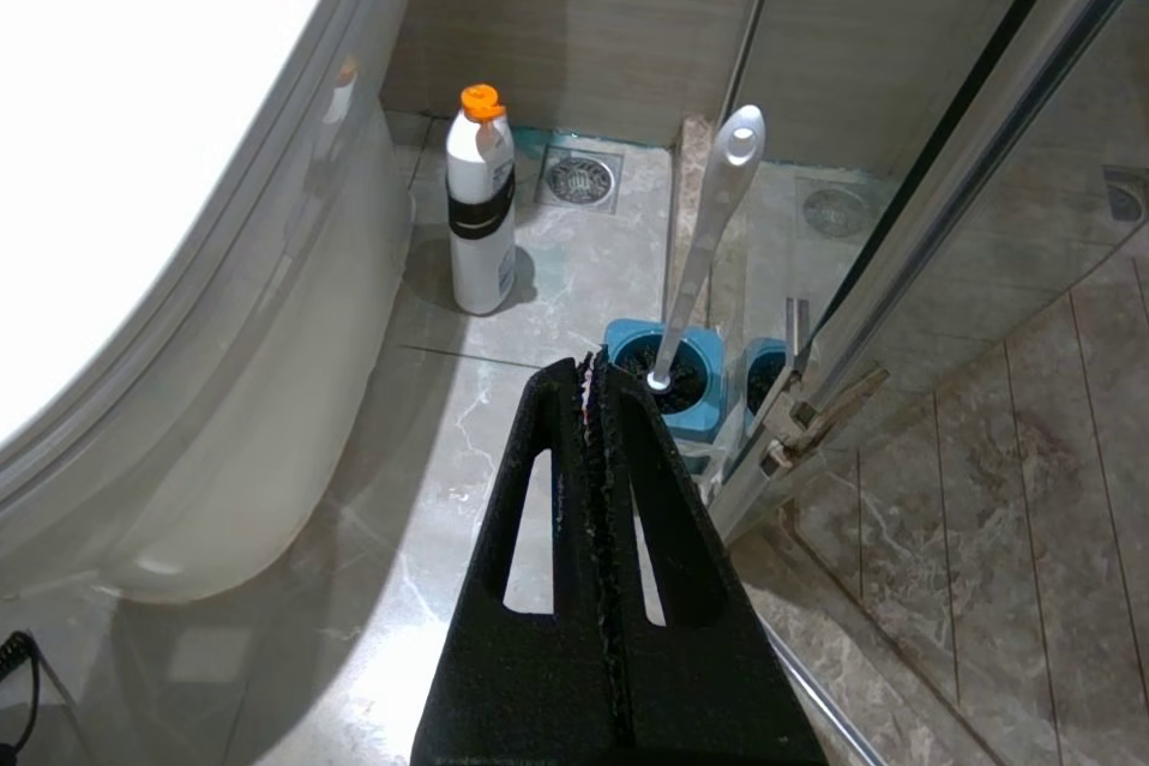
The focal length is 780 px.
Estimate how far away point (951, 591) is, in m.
0.666
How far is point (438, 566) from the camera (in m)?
0.705
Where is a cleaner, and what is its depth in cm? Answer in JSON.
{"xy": [479, 145], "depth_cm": 64.0}
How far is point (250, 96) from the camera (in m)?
0.391
